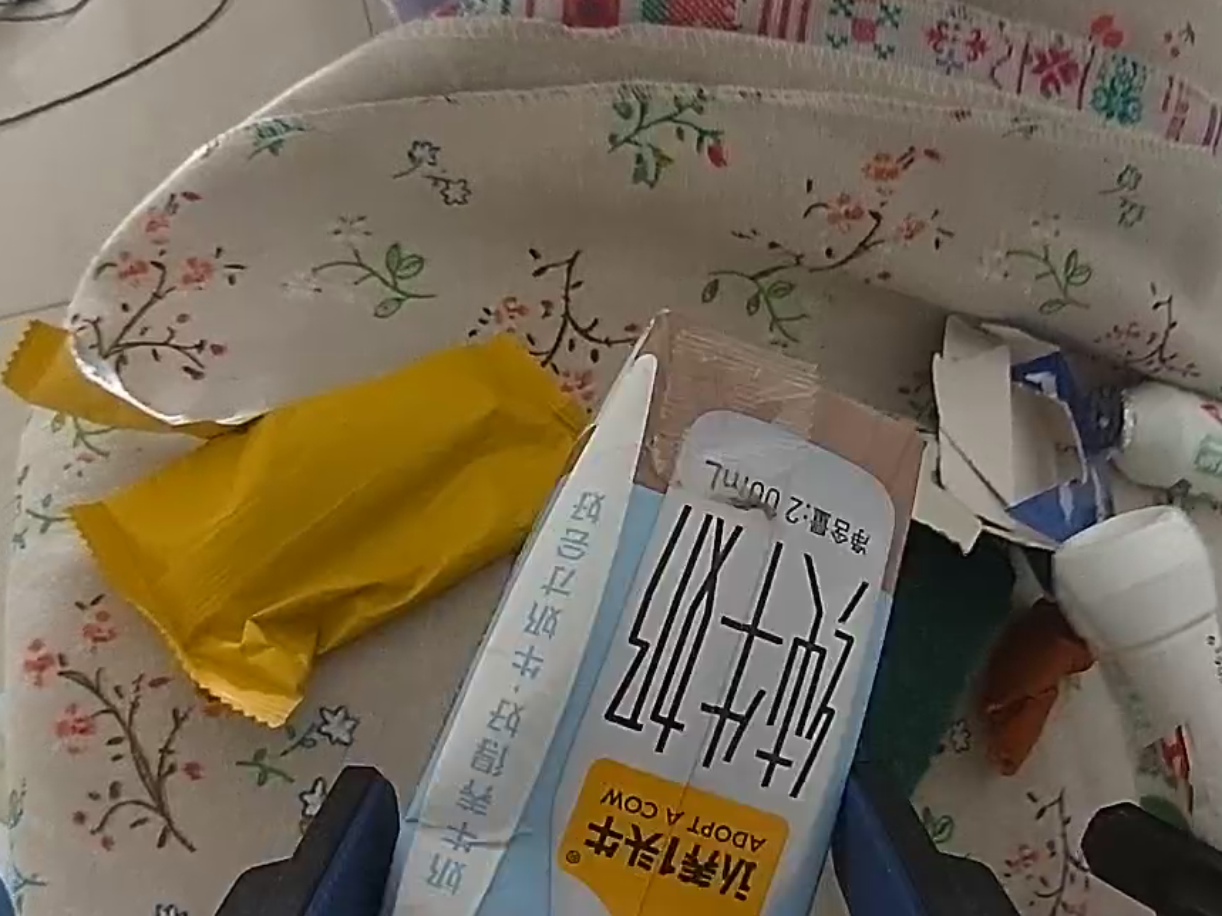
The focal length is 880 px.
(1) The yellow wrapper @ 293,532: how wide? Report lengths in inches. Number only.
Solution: 2.2
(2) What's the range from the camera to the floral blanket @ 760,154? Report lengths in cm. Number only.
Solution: 20.6
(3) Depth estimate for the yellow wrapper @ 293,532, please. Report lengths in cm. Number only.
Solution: 18.7
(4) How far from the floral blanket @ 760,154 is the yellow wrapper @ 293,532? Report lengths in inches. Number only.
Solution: 5.8
